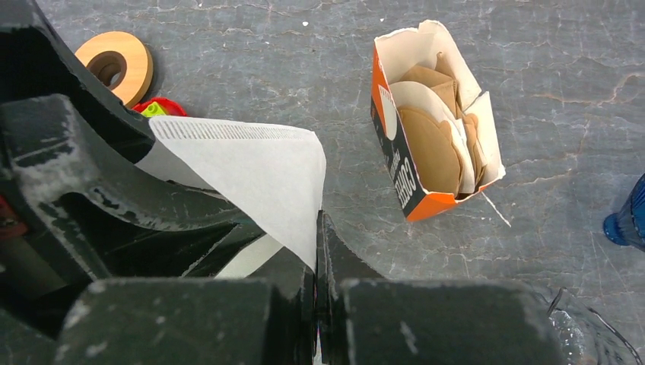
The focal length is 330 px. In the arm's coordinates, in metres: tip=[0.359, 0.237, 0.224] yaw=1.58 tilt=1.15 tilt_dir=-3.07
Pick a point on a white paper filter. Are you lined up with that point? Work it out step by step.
White paper filter: at (256, 161)
Spot straight below the gripper: (348, 248)
Gap right in the picture ≈ -0.014 m
Gap up in the picture ≈ 0.014 m
Picture right, in the arm's axes = (cos(yaw), sin(yaw)) = (cos(1.58), sin(1.58)) = (-0.009, 1.000)
Picture up, in the arm's axes = (-sin(yaw), cos(yaw)) = (-1.000, -0.009)
Move = gap right × picture right + gap up × picture up = -0.014 × (-0.009, 1.000) + 0.014 × (-1.000, -0.009) = (-0.014, -0.014) m
Goal = tip + move = (0.359, 0.237) + (-0.014, -0.014) = (0.345, 0.223) m
Distance to move = √((-0.014)² + (-0.014)²) = 0.01980 m
Lined up (within 0.02 m)? 0.01980 < 0.02, so yes
